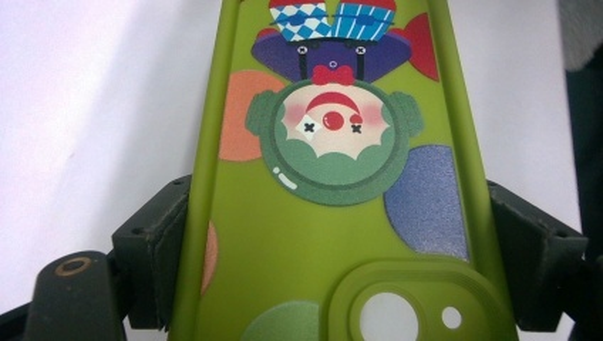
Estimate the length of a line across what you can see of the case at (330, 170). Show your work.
True size ≈ 6.8 cm
Edges: (195, 170), (482, 170)
Size in pixels = 482 − 195 = 287 px
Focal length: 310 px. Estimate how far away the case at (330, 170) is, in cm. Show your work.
Distance from the camera = focal length × true size ÷ size in pixels = 310 × 6.8 ÷ 287 = 7.3 cm
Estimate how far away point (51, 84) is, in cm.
17.1
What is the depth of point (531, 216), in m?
0.062
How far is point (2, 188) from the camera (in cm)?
15.2
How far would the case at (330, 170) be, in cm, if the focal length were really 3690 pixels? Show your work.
Distance from the camera = focal length × true size ÷ size in pixels = 3690 × 6.8 ÷ 287 = 87.4 cm
